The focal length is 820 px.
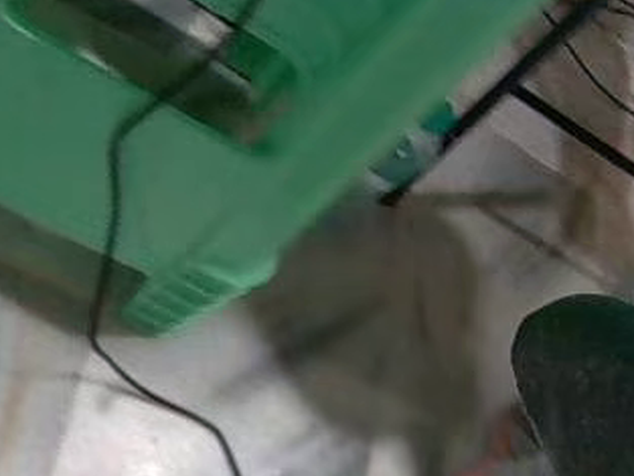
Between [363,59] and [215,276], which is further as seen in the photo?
[215,276]

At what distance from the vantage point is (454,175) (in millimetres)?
1040

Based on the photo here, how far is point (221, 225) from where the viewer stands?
0.573 m

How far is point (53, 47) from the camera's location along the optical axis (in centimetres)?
45.8

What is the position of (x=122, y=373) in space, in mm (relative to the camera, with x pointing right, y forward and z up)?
(-178, 733, -126)

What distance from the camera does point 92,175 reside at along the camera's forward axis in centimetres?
54.8

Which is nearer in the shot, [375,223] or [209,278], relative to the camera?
[209,278]

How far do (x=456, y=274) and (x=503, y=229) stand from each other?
0.344 feet

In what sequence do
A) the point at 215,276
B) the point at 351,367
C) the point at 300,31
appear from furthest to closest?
the point at 351,367
the point at 215,276
the point at 300,31

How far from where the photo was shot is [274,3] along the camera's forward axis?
0.418 metres

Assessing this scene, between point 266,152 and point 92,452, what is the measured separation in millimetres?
345

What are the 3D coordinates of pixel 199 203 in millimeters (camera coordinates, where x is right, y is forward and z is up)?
(-80, 556, 22)

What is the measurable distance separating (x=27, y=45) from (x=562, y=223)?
0.819 meters

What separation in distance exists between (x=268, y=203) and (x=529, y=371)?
447 millimetres

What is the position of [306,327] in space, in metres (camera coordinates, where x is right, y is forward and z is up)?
(-0.011, 0.861, -0.095)

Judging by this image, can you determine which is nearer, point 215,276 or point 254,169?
point 254,169

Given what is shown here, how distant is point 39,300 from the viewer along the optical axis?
71.0 centimetres

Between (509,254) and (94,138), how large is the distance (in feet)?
2.152

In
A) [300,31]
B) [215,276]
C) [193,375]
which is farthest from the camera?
[193,375]

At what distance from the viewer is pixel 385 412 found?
0.883m

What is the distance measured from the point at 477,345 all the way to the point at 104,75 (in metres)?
0.634

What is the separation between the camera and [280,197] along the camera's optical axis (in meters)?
0.540

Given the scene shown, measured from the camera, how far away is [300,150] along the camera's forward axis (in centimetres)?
50.4
